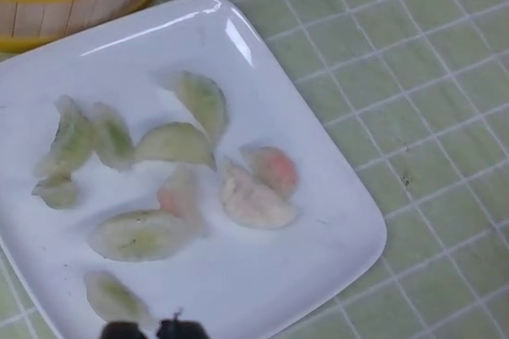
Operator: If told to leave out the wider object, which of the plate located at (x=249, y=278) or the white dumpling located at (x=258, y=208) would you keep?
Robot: The white dumpling
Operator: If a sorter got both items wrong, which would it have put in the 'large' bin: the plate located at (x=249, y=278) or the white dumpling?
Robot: The white dumpling
